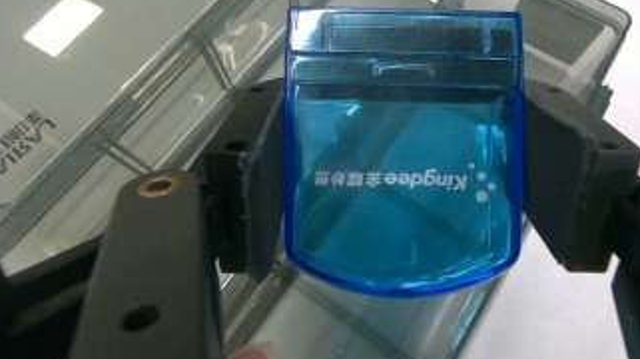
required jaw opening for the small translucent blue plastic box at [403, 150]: 0.053 meters
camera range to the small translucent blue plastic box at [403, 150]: 0.096 meters
